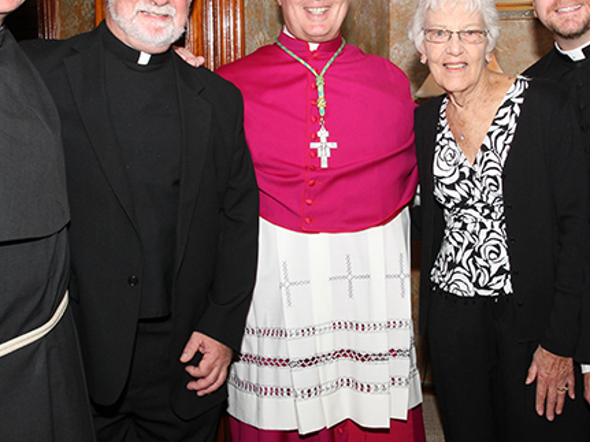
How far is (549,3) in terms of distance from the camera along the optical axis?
2464mm

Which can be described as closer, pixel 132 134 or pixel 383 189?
pixel 132 134

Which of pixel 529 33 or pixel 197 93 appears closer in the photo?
pixel 197 93

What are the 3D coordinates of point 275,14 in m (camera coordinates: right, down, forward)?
(-0.08, -0.85, 2.87)

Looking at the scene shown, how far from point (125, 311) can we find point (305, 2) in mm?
1151

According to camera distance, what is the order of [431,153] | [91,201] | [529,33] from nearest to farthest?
1. [91,201]
2. [431,153]
3. [529,33]

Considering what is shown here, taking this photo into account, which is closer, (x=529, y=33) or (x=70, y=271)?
(x=70, y=271)

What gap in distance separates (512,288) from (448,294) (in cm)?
20

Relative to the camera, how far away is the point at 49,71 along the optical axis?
191 cm

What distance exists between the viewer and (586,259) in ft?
6.63

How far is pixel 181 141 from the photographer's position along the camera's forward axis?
1.98 m

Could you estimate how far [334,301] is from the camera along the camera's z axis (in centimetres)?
226

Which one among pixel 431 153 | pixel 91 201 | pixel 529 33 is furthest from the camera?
pixel 529 33

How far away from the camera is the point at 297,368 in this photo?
7.25 feet

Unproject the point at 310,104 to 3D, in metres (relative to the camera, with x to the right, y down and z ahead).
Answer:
(0.05, -0.38, 2.28)

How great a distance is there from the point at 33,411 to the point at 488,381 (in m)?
1.28

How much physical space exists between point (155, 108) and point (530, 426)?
1437mm

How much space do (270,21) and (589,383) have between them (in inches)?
69.7

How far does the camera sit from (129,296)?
189cm

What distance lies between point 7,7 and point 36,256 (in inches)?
22.2

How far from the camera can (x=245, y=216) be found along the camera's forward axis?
2.15 metres

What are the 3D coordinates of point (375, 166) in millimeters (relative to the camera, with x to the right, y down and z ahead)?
(264, -179, 2285)

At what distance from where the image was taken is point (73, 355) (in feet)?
5.79
